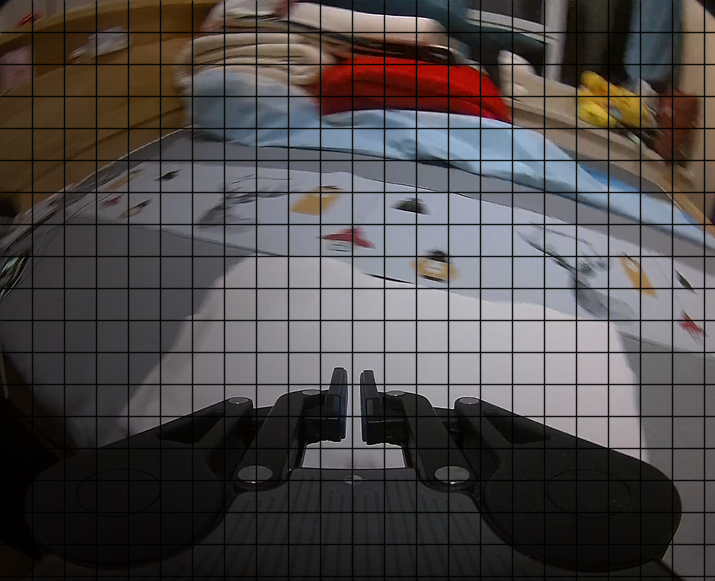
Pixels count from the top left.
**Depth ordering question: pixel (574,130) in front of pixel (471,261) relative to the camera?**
No

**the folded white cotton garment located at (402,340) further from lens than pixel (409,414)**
Yes

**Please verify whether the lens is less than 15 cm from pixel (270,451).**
Yes

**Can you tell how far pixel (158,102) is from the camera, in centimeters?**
About 91.5 cm

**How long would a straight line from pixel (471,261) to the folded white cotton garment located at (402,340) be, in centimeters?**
About 19.1 cm

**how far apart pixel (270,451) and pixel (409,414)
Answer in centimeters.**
About 3.9 cm

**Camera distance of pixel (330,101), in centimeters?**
About 84.3 cm

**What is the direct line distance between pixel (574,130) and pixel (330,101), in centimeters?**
About 97.8 cm

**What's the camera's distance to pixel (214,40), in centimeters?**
About 82.0 cm

